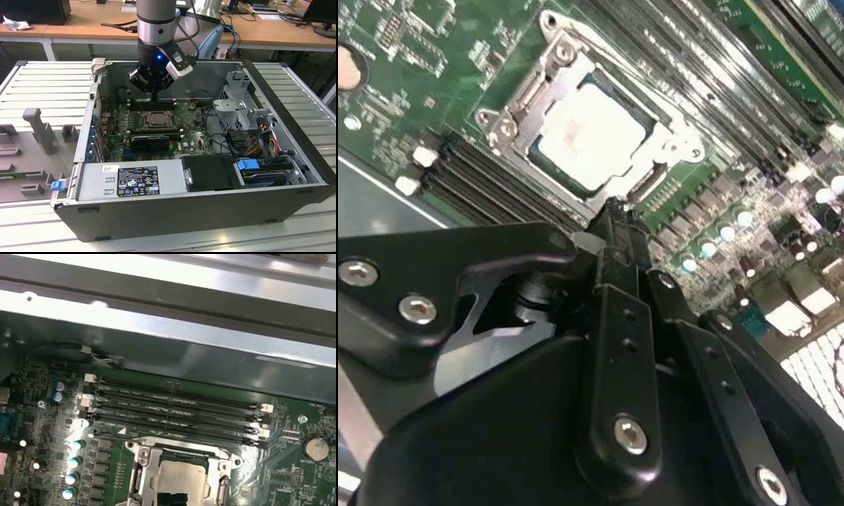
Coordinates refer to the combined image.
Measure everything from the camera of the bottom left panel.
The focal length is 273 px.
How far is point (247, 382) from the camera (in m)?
0.21
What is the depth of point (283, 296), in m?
0.27
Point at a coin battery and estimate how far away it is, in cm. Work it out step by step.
Position in the image: (314, 448)
Endpoints: (301, 448), (329, 448)
Apparent size = 329 - 301 = 28 px
Physical size ≈ 2.3 cm
Distance from the camera = focal length * physical size / apparent size = 273 * 2.3 / 28 = 22.4 cm
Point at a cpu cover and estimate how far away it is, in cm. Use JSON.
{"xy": [143, 472], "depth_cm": 22.8}
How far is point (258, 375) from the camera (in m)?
0.18
